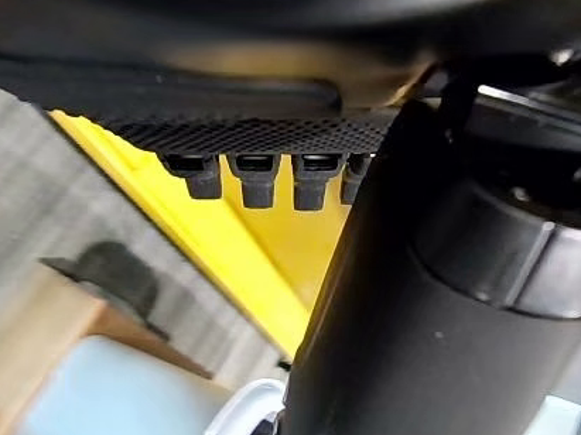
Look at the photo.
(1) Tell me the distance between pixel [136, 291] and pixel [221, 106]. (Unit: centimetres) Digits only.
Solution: 82.5
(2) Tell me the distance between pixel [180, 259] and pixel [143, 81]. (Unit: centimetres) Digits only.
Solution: 86.7
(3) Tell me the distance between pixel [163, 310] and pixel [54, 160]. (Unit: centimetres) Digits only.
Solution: 37.2
